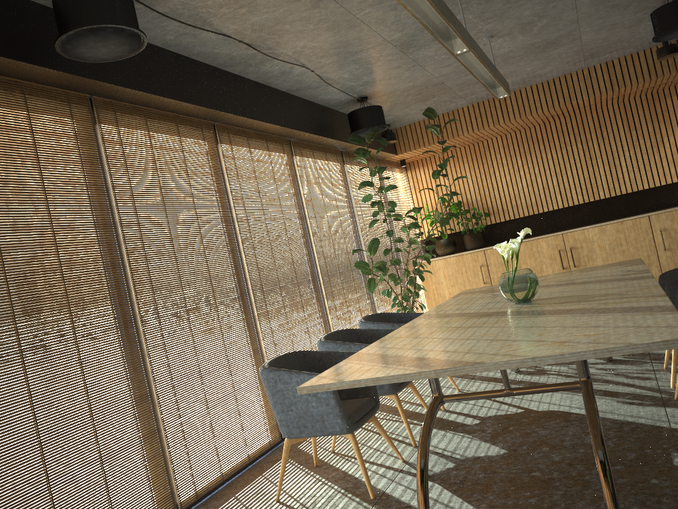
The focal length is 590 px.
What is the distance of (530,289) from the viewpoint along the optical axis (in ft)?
14.2

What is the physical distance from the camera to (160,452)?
4.11 metres

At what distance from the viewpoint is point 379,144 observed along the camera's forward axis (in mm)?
8965

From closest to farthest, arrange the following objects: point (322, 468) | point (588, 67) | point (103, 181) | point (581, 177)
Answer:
point (103, 181) < point (322, 468) < point (588, 67) < point (581, 177)

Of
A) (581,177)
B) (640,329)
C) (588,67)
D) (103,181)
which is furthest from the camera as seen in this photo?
(581,177)

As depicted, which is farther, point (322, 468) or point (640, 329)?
point (322, 468)

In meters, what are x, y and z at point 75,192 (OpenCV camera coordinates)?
(-1.76, -0.41, 3.92)

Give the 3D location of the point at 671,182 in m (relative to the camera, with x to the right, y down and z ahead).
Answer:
(5.11, -1.10, 9.03)

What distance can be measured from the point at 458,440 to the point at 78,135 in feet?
11.6

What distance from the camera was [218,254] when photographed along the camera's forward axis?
5.17 m

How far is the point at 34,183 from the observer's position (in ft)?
12.0

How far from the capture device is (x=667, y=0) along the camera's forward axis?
20.4ft

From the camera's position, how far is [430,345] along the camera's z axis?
11.2 feet

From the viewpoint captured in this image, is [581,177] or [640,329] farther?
[581,177]

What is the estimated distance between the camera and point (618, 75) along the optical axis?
8.21 meters

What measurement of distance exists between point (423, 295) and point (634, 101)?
14.9 ft

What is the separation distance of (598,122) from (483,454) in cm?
727

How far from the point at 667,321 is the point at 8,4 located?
3.94m

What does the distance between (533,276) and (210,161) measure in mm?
2984

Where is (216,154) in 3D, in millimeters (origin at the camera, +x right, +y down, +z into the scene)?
(-1138, -934, 5469)

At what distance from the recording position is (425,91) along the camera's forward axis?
25.4 feet

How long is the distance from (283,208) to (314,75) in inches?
56.3

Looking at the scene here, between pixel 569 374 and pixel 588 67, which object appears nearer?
pixel 569 374
